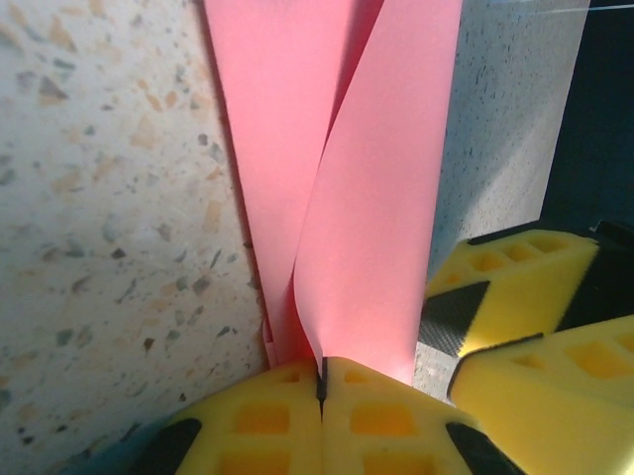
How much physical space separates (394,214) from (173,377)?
63mm

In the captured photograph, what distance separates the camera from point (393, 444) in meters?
0.057

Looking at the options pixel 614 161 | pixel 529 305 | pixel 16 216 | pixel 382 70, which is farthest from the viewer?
pixel 614 161

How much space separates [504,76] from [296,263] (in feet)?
0.562

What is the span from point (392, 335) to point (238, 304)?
0.056 metres

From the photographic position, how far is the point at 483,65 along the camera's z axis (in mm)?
160

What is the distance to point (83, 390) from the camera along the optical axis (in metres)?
0.051

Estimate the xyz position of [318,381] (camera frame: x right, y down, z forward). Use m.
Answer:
(0.000, 0.029, 0.076)

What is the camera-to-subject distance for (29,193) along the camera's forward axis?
0.133 ft

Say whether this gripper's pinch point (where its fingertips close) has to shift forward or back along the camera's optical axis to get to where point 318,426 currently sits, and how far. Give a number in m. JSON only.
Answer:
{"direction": "back", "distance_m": 0.031}

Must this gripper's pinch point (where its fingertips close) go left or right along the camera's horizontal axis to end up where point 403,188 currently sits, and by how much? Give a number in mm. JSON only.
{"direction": "right", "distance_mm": 21}

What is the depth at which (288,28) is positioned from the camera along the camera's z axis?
2.51 inches

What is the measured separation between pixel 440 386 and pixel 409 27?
228 millimetres

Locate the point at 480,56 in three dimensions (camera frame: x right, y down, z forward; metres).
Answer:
(0.066, -0.072, 0.153)

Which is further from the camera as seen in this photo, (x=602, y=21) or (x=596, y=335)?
(x=602, y=21)

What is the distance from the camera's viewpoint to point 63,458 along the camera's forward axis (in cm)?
5.1

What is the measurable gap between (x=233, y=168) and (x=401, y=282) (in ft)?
0.202

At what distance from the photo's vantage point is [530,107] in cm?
27.3

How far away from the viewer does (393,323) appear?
110 mm

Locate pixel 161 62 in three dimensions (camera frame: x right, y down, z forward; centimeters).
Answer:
(-2.0, -2.2, 4.9)

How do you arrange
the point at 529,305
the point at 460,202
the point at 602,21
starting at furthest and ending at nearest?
the point at 602,21 > the point at 460,202 > the point at 529,305

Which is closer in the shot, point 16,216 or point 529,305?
point 16,216

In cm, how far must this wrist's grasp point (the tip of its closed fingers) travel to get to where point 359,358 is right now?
1.5

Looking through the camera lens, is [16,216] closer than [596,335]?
Yes

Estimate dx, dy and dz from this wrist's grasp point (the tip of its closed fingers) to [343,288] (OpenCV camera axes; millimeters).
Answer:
(5, -21, 3)

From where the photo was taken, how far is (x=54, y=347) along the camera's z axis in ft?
0.153
